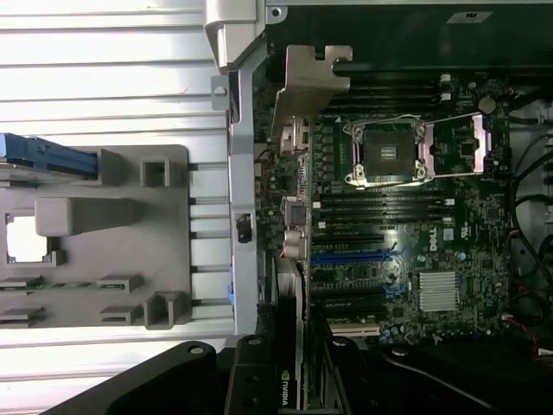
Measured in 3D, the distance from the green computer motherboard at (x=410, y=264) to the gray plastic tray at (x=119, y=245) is 33.5 centimeters.
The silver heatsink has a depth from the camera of 38.3 centimeters.
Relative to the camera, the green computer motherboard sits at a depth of 38.6 centimeters.
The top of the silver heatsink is 2.2 centimeters above the tabletop.
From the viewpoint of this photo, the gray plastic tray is 39.1 centimeters away.
